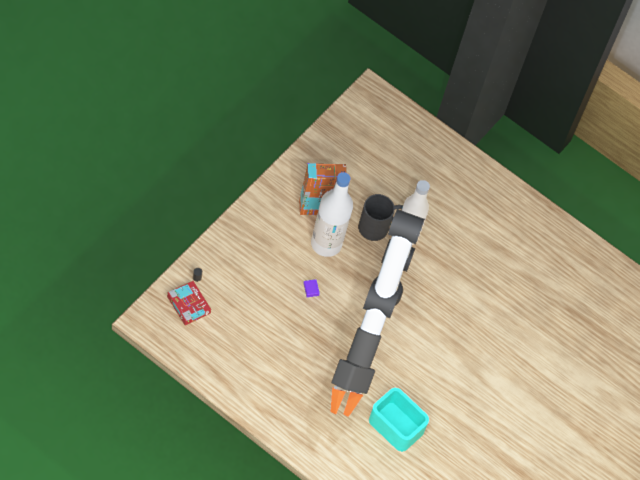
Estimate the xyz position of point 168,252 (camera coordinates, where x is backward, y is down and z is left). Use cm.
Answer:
(-572.7, 3.6, 43.3)

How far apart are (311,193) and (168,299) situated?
42.3 cm

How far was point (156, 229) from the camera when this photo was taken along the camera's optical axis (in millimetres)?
5759

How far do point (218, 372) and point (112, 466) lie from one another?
892mm

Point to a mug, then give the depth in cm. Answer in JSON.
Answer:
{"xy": [376, 217], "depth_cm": 486.4}

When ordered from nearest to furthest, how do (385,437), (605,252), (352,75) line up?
(385,437) → (605,252) → (352,75)

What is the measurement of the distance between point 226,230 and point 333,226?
0.933 ft

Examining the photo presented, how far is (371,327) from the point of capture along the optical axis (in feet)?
14.212

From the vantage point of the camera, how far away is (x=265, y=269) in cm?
475.8

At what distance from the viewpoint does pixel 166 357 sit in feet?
15.128

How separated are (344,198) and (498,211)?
0.495m

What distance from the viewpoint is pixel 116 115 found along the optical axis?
233.57 inches

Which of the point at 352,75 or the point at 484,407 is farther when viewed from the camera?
the point at 352,75

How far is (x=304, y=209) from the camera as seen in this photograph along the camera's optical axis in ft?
15.824

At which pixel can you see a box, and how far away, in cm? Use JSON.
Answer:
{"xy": [318, 185], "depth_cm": 472.8}

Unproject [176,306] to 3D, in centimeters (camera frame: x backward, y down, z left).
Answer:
(-465.2, 15.4, 33.3)

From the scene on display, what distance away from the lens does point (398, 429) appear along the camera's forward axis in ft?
15.069

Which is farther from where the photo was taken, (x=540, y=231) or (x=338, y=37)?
(x=338, y=37)

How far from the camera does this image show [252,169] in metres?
5.901
